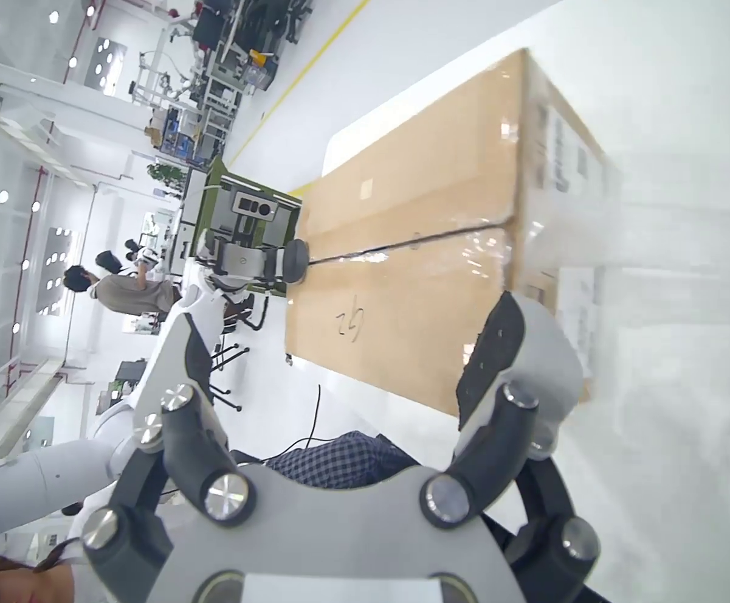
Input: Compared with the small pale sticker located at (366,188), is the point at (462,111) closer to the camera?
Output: yep
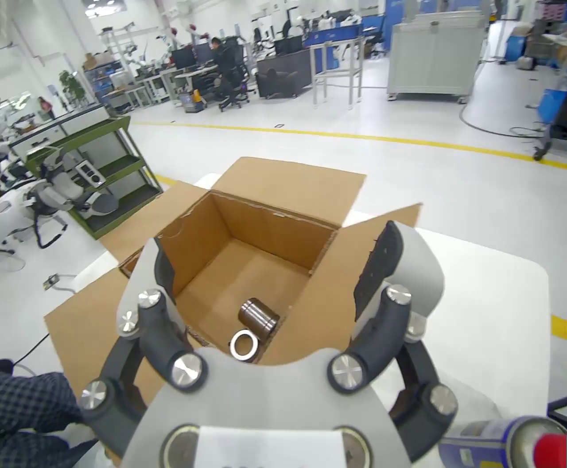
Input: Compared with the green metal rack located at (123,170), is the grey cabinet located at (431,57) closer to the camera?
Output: nope
